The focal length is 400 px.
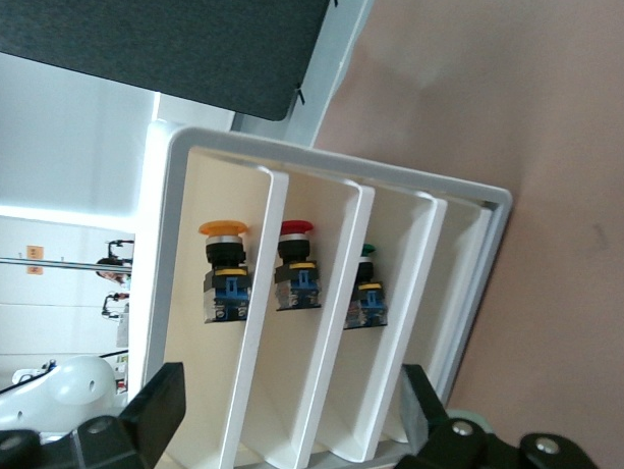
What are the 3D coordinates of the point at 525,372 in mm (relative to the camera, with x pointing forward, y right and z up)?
(323, 178, -115)

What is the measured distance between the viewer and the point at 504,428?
0.334 meters

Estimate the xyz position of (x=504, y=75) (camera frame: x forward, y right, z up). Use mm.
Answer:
(381, 187, 154)

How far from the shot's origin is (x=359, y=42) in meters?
0.645

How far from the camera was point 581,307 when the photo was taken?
291mm

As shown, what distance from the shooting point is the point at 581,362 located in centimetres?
28.5

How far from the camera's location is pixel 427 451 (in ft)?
0.304

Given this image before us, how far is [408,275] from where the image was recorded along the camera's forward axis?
0.335 m

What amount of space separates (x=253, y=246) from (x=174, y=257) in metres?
0.068

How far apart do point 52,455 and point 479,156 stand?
400 mm

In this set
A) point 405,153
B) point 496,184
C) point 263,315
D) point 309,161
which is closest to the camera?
point 309,161

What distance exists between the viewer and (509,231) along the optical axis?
354mm

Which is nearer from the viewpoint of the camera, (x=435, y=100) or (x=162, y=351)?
(x=162, y=351)

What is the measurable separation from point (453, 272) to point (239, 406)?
0.224 m

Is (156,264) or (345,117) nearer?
(156,264)

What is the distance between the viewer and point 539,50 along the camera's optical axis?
1.148 ft

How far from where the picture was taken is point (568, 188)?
31.1cm

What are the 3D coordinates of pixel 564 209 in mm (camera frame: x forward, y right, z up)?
(311, 202, 20)

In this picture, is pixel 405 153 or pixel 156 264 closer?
pixel 156 264

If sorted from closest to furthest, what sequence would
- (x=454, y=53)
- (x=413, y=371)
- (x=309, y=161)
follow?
(x=413, y=371) < (x=309, y=161) < (x=454, y=53)

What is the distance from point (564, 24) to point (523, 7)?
5.5 cm

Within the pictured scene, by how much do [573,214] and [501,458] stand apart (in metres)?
0.267

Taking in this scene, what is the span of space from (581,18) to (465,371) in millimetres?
322
